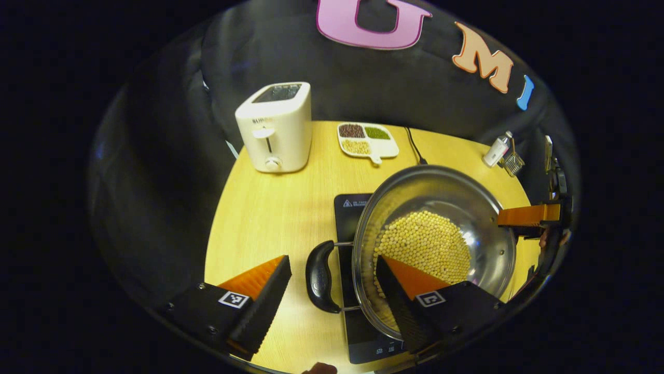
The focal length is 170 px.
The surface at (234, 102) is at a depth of 37.8cm.
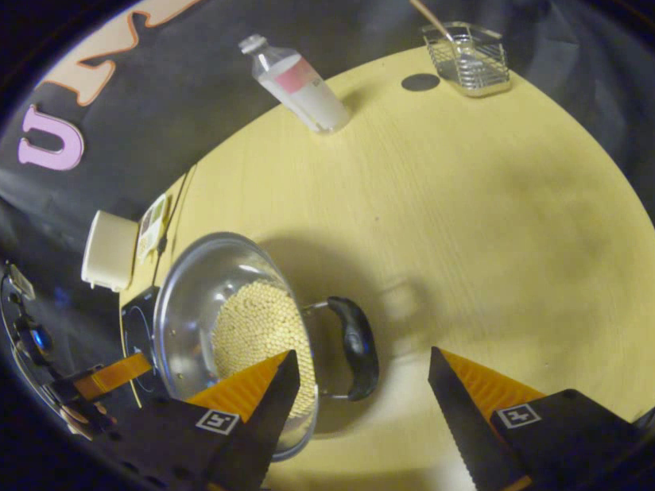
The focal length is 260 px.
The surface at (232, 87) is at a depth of 35.2cm.
